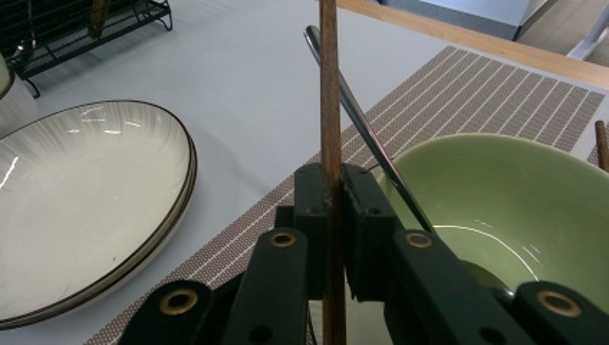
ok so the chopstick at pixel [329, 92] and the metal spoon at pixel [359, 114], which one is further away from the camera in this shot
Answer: The metal spoon
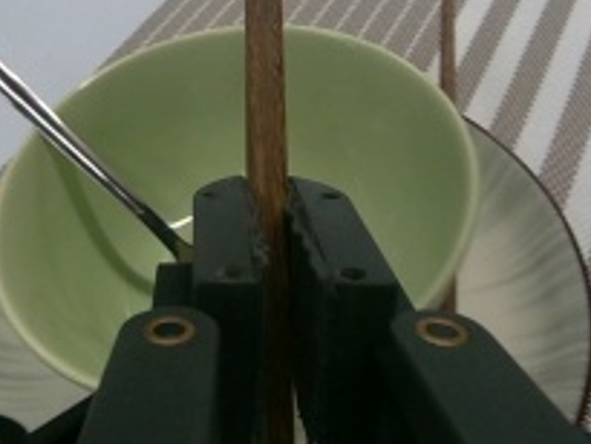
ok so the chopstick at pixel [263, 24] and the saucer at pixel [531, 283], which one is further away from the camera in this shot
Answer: The saucer
